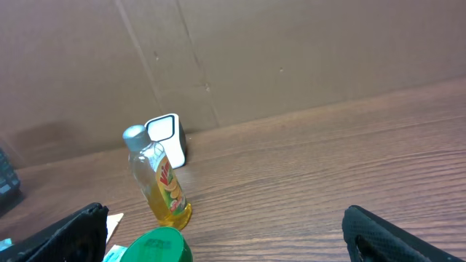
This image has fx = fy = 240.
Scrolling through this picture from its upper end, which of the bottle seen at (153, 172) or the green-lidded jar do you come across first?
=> the bottle
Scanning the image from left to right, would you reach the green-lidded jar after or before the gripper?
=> before
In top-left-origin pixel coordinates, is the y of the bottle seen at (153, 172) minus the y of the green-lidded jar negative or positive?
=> negative
